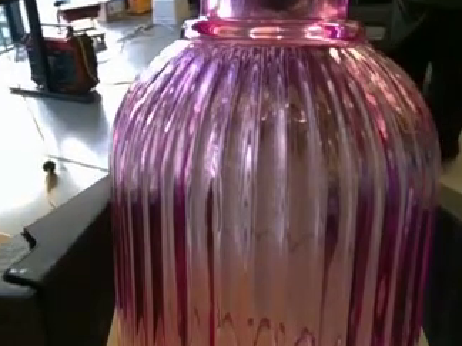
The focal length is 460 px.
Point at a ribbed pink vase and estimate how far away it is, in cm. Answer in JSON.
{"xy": [275, 145], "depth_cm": 6.4}
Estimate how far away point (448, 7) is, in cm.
163.5
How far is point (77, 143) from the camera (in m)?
2.499
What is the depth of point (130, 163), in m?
0.073
